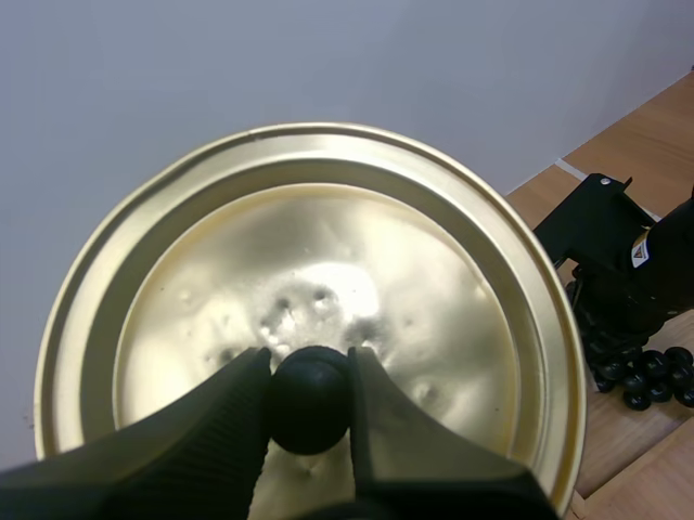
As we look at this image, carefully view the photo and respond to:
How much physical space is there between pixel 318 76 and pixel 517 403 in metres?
0.270

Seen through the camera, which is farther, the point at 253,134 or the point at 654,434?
the point at 654,434

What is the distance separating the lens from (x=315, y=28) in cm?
29.3

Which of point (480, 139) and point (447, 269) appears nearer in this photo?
point (447, 269)

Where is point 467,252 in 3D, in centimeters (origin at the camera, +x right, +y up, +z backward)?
(4.0, 0.2, -15.0)

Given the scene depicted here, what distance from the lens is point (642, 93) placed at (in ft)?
1.896

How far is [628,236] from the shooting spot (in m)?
0.315

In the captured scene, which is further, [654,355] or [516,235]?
[654,355]

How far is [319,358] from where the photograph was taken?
122 millimetres

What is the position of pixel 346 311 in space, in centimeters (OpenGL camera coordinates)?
(-0.3, -1.9, -14.9)

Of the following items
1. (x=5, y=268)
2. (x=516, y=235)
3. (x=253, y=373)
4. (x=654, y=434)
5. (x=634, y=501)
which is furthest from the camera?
(x=654, y=434)

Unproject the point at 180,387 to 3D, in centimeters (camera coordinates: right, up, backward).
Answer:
(-6.0, -4.4, -14.4)

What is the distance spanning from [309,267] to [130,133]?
0.652 ft

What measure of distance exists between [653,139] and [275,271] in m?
0.608

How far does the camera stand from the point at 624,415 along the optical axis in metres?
0.374

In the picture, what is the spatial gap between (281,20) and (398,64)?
0.360 feet

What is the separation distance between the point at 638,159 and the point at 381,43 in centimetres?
41.0

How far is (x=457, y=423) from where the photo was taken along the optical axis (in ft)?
0.463

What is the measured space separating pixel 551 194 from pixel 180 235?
1.684 ft

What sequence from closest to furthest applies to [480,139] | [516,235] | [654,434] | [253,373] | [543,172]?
[253,373], [516,235], [654,434], [480,139], [543,172]

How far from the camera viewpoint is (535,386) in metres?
0.138

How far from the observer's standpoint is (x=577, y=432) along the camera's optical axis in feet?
0.430

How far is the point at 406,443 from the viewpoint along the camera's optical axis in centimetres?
6.6
